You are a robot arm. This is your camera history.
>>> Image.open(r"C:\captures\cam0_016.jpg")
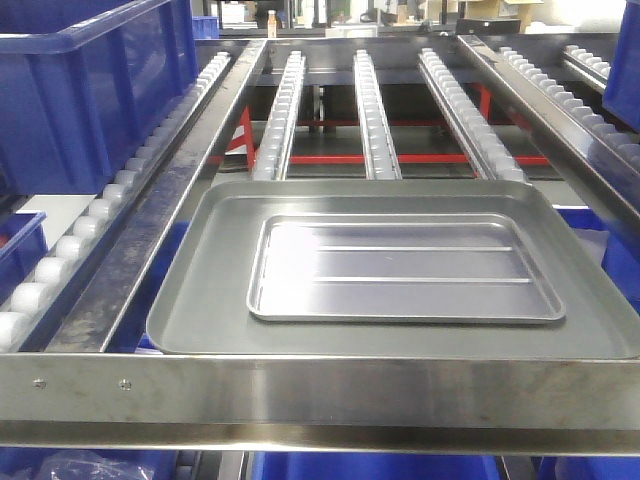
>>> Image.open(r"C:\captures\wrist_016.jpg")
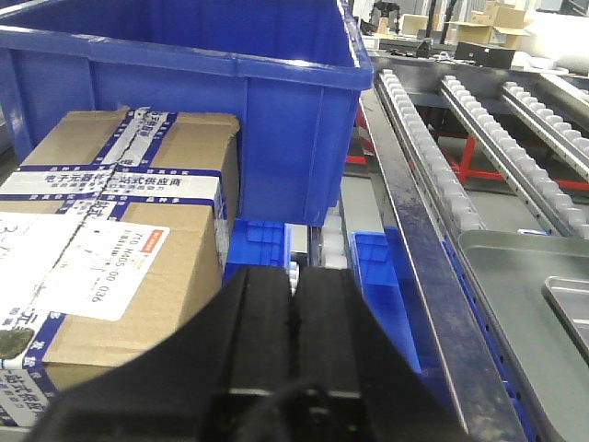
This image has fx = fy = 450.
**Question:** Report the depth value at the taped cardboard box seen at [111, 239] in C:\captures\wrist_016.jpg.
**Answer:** 0.278 m

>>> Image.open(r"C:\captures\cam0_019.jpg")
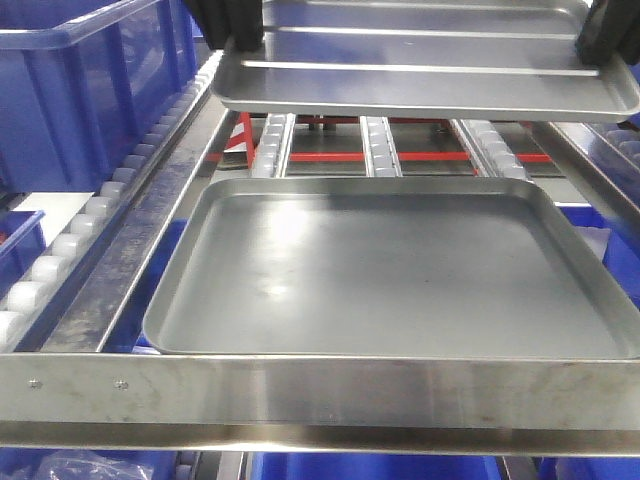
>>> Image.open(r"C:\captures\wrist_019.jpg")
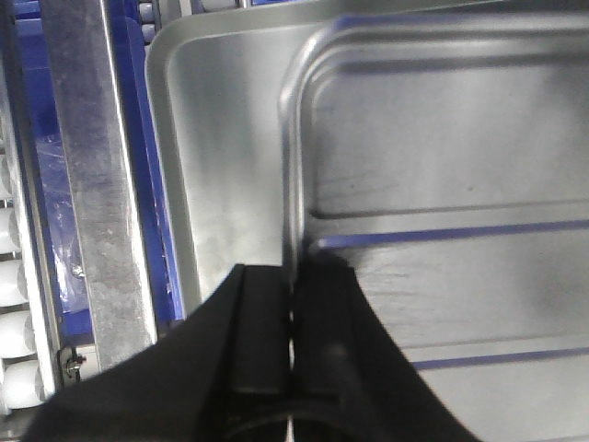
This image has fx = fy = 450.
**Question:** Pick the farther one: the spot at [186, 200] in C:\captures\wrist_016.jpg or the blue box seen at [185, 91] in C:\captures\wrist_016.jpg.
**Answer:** The blue box seen at [185, 91] in C:\captures\wrist_016.jpg

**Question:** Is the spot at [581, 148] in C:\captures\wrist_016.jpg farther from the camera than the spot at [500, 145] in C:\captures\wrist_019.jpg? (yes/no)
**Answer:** Yes

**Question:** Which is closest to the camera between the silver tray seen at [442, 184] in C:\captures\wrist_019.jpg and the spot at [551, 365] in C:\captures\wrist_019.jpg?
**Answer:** The silver tray seen at [442, 184] in C:\captures\wrist_019.jpg

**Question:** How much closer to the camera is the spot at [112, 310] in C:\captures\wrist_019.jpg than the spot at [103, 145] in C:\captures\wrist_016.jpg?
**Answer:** 0.105 m

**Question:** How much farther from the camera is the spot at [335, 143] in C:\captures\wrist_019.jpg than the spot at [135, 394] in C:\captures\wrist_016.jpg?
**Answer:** 0.068 m

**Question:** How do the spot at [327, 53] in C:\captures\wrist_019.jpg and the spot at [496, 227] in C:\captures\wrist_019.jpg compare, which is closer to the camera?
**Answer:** The spot at [327, 53] in C:\captures\wrist_019.jpg

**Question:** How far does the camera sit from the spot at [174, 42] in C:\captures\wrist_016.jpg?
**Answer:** 0.781 m

